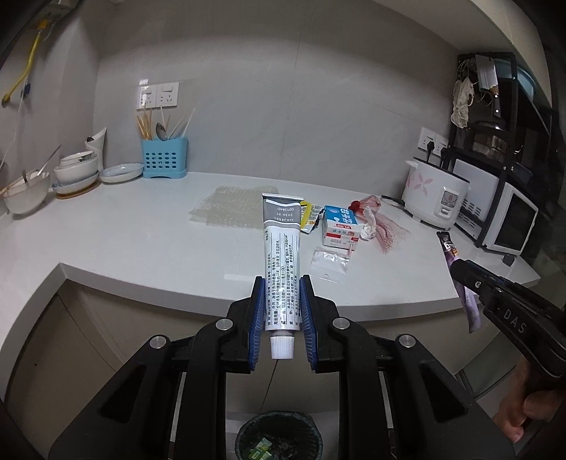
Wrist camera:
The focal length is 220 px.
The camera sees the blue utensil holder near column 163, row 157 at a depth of 59.5 centimetres.
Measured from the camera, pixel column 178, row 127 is 61.7 centimetres away.
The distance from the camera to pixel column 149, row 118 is 58.3 centimetres.
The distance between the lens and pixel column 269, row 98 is 59.9 centimetres.
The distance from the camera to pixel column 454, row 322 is 37.5 centimetres.
